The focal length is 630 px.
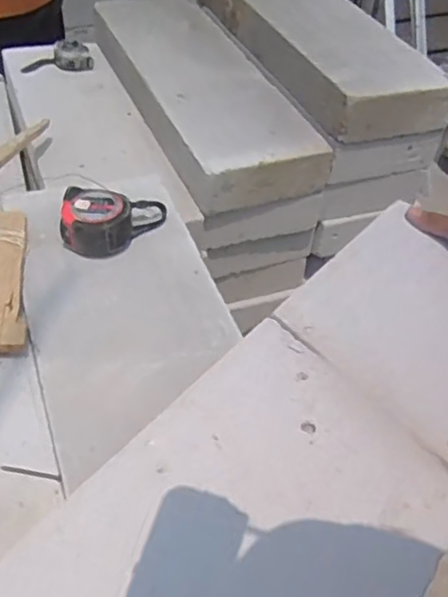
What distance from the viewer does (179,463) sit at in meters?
0.399

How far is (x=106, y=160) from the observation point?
1007 mm

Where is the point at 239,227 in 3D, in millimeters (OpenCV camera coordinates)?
(23, -109, 954)

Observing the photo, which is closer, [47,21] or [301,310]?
[301,310]

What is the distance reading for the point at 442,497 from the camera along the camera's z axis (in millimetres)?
444

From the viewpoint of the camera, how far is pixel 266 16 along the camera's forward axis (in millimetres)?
1072

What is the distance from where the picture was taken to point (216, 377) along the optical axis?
44.5cm

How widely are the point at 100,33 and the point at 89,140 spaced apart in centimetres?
41.6

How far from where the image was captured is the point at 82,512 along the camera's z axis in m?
0.366

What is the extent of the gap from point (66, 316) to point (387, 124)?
0.579m

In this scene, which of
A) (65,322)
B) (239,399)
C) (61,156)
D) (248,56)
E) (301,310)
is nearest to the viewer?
(239,399)

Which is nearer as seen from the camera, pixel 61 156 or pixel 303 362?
pixel 303 362

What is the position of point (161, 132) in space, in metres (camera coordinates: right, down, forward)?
(-0.101, -0.270, 1.011)

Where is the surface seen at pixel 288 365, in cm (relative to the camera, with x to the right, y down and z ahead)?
(4.9, 5.0, 47.4)

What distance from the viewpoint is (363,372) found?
493 mm

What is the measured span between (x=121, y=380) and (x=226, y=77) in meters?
0.661

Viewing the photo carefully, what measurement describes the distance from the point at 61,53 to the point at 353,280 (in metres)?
0.914

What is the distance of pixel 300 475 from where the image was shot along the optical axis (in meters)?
0.420

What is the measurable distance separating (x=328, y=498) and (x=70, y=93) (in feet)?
3.071

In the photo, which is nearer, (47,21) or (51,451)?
(51,451)

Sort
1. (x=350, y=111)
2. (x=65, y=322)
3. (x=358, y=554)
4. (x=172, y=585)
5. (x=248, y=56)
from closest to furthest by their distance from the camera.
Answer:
(x=172, y=585) < (x=358, y=554) < (x=65, y=322) < (x=350, y=111) < (x=248, y=56)

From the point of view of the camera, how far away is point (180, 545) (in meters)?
0.372

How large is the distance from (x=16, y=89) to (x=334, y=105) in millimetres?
624
